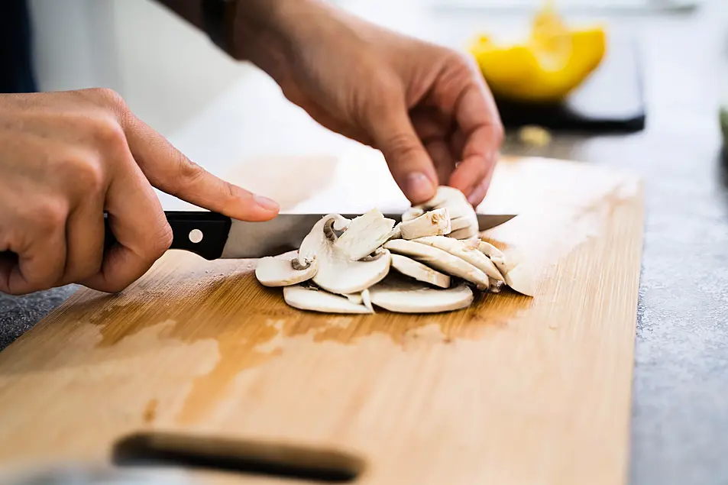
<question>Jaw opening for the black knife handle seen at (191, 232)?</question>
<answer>2 cm.</answer>
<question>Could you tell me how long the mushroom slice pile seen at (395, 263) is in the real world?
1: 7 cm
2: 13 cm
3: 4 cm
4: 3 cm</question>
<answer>2</answer>
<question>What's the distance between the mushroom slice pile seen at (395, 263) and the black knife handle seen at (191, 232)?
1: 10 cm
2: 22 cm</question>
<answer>1</answer>
